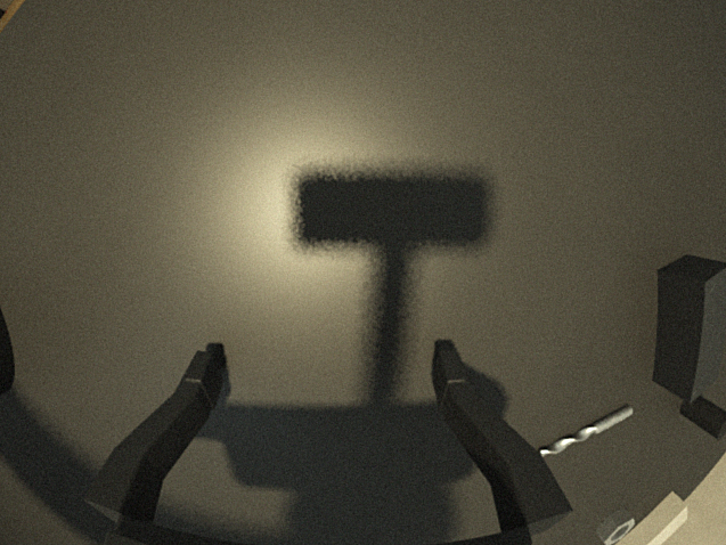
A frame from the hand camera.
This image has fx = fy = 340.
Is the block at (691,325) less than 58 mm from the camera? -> no
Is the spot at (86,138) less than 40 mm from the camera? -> no
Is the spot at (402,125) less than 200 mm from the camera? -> yes
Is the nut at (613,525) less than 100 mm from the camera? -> no
